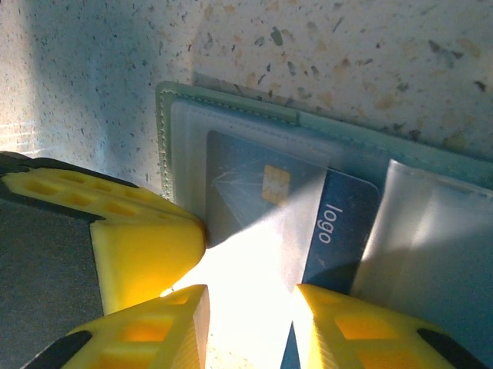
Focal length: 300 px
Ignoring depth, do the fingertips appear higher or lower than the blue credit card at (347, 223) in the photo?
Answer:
lower
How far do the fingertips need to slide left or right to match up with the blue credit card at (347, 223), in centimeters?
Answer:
right 2.4 centimeters
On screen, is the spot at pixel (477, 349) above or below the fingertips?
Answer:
below
